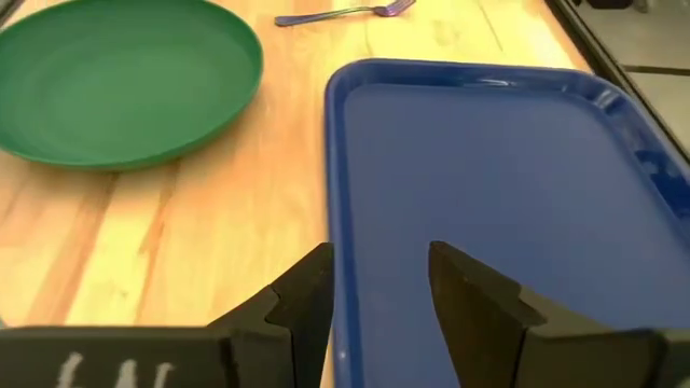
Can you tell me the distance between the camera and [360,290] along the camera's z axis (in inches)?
10.37

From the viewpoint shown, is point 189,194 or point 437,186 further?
point 437,186

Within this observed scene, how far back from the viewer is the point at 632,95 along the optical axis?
400mm

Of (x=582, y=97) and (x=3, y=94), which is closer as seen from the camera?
(x=3, y=94)

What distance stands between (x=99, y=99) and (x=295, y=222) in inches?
9.43

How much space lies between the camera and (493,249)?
291 mm

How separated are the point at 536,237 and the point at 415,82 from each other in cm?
21.4

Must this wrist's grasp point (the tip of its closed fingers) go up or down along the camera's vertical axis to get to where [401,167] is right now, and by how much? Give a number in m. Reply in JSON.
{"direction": "up", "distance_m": 0.046}

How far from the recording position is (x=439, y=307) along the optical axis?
95 millimetres

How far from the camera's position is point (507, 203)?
1.051 ft

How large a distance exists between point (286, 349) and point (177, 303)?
0.748 ft

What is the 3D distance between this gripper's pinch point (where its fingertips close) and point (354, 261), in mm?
169

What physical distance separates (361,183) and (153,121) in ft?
0.688

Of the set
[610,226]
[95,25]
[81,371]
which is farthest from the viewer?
[95,25]

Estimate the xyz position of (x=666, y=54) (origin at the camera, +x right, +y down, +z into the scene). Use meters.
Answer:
(2.059, -0.914, 2.220)

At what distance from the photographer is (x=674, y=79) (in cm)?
211.8

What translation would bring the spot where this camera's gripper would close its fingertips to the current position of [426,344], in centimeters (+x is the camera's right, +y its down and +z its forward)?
(4.6, 8.6, 13.7)

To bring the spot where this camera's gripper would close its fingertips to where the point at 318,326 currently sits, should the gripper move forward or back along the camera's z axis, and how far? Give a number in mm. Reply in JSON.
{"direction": "back", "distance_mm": 32}

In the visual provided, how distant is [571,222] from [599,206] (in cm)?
4.3

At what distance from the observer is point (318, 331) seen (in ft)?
0.255

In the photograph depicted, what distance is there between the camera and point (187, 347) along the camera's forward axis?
35 mm

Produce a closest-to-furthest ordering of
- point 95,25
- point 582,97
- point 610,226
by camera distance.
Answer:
1. point 610,226
2. point 95,25
3. point 582,97

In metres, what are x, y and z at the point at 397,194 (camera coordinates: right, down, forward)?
(0.046, -0.002, 0.315)

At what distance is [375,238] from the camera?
0.289 metres

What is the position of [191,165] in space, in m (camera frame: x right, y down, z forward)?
(-0.139, -0.028, 0.312)

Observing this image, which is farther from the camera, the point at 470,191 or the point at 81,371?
the point at 470,191

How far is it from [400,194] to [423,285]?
8.5 centimetres
